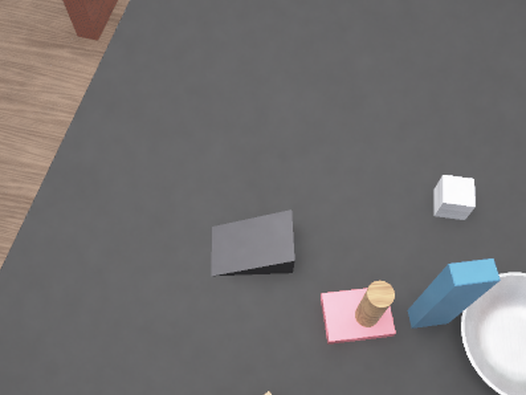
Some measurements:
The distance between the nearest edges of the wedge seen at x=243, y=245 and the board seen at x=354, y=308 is 3.7 centimetres.
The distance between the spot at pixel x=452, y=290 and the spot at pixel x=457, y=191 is 16.9 centimetres.
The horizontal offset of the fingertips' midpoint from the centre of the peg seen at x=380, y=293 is 15.8 centimetres.
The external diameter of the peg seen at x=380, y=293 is 2.4 centimetres.
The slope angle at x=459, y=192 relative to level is 0 deg.
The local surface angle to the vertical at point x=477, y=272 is 90 deg.
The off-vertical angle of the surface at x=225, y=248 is 66 deg.
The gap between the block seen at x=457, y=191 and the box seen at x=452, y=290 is 9.9 centimetres.
